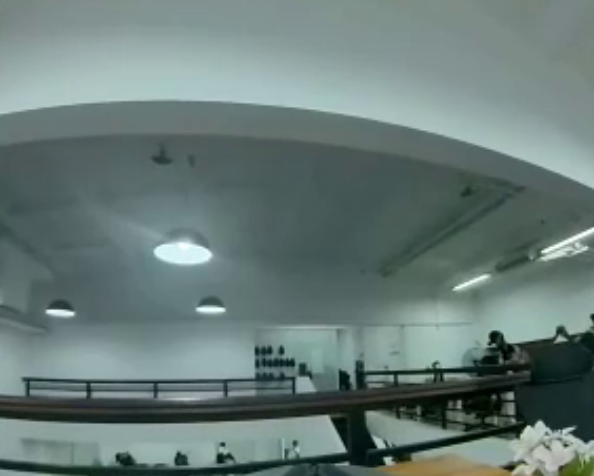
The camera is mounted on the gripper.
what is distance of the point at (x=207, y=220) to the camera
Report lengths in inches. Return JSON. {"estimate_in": 173.0}
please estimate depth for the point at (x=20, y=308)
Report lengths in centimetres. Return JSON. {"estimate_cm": 363.0}
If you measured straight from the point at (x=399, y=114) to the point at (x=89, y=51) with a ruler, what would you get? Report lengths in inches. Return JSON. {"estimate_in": 59.8}
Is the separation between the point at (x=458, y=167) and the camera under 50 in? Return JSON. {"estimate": false}
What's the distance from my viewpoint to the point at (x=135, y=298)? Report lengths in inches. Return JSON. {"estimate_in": 211.1}
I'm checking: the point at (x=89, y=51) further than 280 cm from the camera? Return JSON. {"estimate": false}
